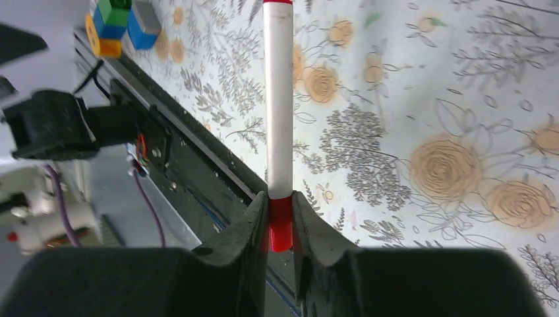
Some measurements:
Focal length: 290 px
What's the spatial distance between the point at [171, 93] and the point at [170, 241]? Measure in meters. 0.251 m
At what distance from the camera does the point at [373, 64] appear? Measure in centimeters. 19.3 cm
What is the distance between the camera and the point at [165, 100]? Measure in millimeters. 398 mm
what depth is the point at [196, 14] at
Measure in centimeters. 30.7 cm
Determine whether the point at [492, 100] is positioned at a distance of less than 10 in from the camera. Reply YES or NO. YES
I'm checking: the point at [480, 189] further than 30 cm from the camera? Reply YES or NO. NO
